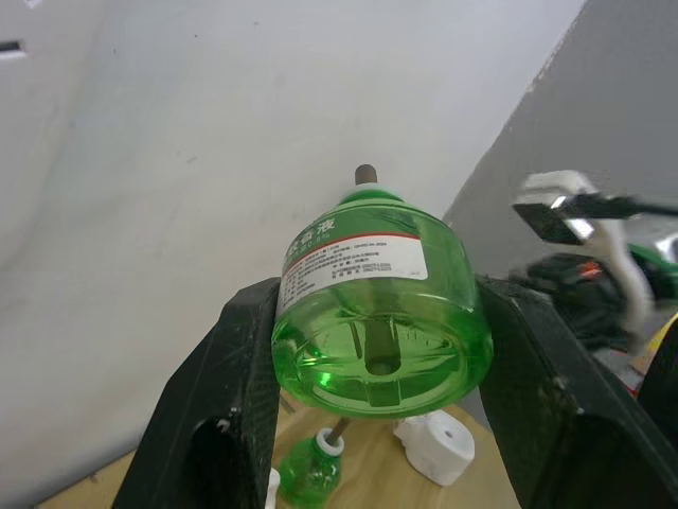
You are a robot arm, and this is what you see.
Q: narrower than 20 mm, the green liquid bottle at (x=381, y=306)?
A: no
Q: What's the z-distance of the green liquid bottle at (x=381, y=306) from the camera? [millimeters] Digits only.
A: 72
